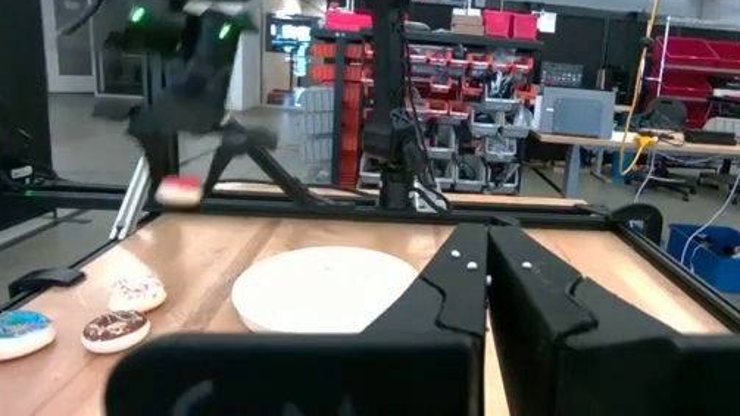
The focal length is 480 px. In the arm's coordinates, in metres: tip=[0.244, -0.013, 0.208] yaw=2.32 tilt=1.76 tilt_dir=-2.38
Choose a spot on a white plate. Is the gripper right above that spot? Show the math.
White plate: at (319, 290)
Spot straight below the gripper: below the picture
Gap right in the picture ≈ -0.126 m
Gap up in the picture ≈ 0.380 m
Picture right, in the arm's axes = (cos(yaw), sin(yaw)) = (cos(2.32), sin(2.32)) = (-0.681, 0.732)
Picture up, in the arm's axes = (-sin(yaw), cos(yaw)) = (-0.732, -0.681)
Move = gap right * picture right + gap up * picture up = -0.126 * (-0.681, 0.732) + 0.380 * (-0.732, -0.681) = (-0.192, -0.351) m
New position = tip + move = (0.244, -0.013) + (-0.192, -0.351) = (0.052, -0.364) m
Distance to move = sqrt((-0.192)^2 + (-0.351)^2) = 0.400 m
Lined up (within 0.02 m)? 0.400 >= 0.02, so no
